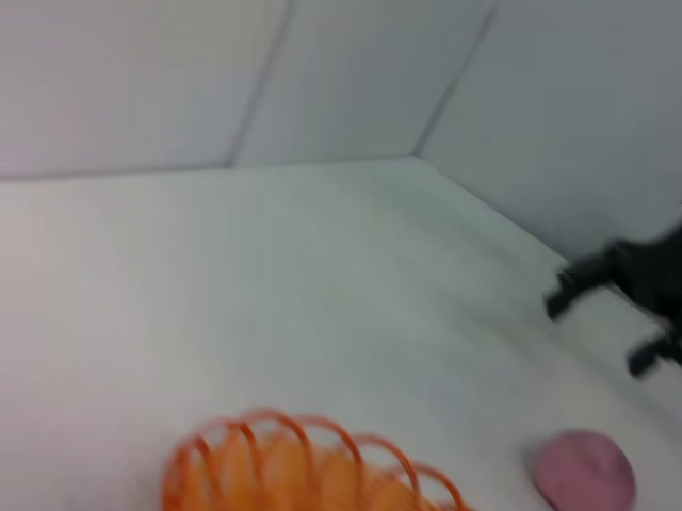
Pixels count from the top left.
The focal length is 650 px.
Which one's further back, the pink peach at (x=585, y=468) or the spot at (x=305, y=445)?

the pink peach at (x=585, y=468)

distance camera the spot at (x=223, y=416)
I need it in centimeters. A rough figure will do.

35 cm

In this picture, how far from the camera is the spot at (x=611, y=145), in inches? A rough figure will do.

30 in

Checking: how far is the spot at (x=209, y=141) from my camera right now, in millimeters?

555 mm

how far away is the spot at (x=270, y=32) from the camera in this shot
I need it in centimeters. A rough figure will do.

52 cm

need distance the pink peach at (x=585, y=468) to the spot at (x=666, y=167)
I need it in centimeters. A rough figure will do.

47 cm

